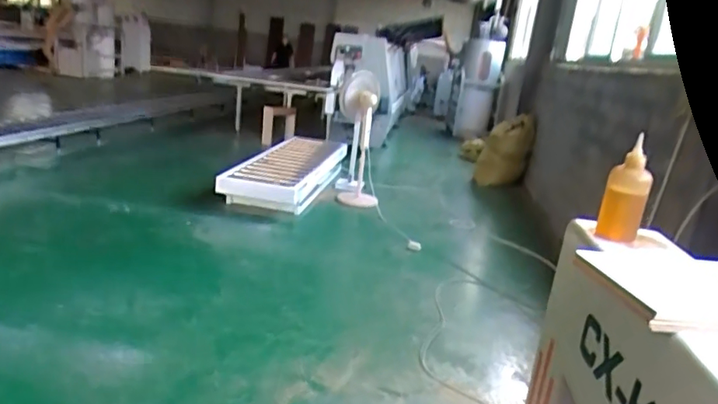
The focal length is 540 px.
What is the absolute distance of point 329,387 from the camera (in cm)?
256.3

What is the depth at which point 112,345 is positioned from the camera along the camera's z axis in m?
2.483

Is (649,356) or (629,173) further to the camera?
(629,173)

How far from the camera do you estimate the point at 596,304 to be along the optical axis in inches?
28.20

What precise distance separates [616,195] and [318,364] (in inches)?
83.66

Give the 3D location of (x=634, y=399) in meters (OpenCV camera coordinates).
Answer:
(0.291, 0.209, 0.572)

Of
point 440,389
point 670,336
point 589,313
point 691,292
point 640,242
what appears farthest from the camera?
point 440,389

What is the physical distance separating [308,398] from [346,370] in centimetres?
27.3

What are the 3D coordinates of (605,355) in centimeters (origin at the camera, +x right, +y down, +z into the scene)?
(30.5, 18.9, 66.8)

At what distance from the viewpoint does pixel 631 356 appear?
1.962 ft

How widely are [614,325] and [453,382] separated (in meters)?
2.144

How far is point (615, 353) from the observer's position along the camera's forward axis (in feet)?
2.083

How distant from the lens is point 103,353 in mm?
2460

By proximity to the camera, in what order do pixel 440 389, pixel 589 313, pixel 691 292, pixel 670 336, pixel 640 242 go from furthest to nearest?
pixel 440 389 → pixel 640 242 → pixel 589 313 → pixel 691 292 → pixel 670 336

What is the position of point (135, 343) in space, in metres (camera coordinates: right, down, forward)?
(-1.035, 0.657, 2.508)

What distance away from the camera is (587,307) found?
745 mm

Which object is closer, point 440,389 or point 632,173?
point 632,173

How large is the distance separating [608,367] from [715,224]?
182.9cm

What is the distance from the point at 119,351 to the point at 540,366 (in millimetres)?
2134

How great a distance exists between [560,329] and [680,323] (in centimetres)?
33.1

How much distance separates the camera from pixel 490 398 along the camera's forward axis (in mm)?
2613

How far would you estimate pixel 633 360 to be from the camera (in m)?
0.591

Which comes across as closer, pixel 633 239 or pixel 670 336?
pixel 670 336
